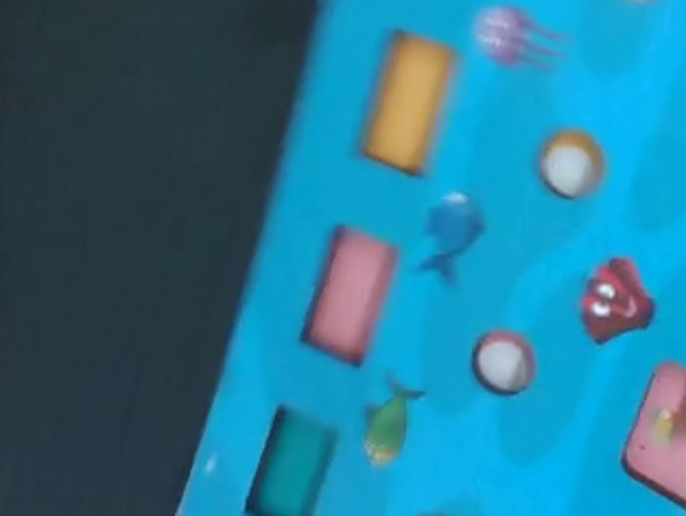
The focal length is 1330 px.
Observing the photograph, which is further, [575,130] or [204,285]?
[204,285]

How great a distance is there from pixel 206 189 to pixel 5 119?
0.180ft

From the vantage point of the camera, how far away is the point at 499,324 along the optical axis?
0.24 metres

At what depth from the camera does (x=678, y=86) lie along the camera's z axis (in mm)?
222

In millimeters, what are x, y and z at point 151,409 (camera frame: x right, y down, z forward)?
(-41, 33, 295)

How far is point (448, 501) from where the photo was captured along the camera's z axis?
0.830 feet

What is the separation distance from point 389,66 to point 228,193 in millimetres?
45

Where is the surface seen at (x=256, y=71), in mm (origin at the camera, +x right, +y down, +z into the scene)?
(-17, -36, 259)

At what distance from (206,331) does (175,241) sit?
20 mm

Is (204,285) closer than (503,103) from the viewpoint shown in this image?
No

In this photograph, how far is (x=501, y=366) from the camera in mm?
243

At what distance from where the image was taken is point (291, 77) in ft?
0.84

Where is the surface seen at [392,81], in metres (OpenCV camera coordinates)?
(0.009, -0.033, 0.245)

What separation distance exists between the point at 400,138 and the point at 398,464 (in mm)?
62

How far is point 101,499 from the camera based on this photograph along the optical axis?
1.009 ft

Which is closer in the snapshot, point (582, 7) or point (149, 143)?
point (582, 7)

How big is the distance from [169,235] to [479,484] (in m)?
0.08

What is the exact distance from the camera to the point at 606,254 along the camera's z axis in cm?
23.2

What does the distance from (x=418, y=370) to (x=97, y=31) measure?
0.332 ft

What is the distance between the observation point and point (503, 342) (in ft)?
0.80

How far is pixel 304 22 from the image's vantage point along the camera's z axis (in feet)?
0.83
